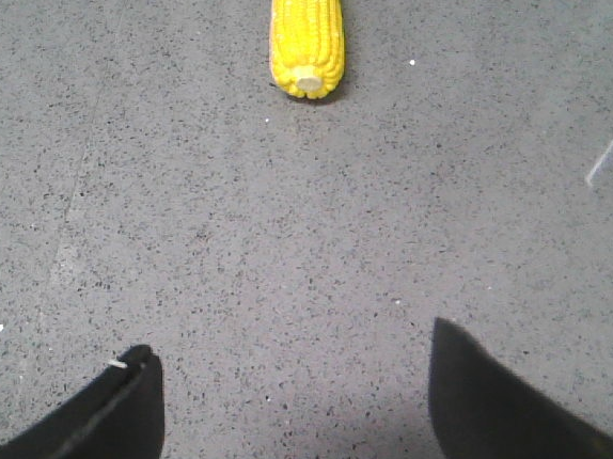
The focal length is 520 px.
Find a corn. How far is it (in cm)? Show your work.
Pixel: (305, 36)
Edges: (270, 44), (343, 44)
Apparent span = 343 - 270 = 73 px
Actual span: about 4.9 cm
Distance from the camera = focal length * actual span / apparent span = 520 * 4.9 / 73 = 34.9 cm
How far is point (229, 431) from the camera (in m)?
0.26
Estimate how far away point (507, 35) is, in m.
0.41
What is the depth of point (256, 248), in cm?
31.4
